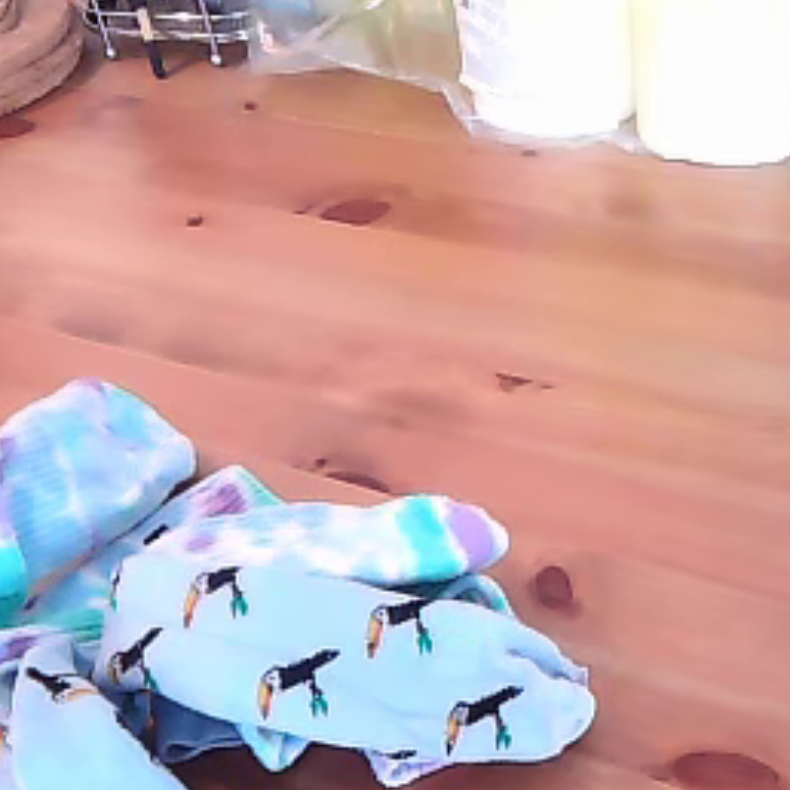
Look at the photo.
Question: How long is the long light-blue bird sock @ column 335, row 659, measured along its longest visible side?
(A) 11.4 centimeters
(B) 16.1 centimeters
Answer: B

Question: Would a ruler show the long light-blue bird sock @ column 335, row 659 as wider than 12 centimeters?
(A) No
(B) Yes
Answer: A

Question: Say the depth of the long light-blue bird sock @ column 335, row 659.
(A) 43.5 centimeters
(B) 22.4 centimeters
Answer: A

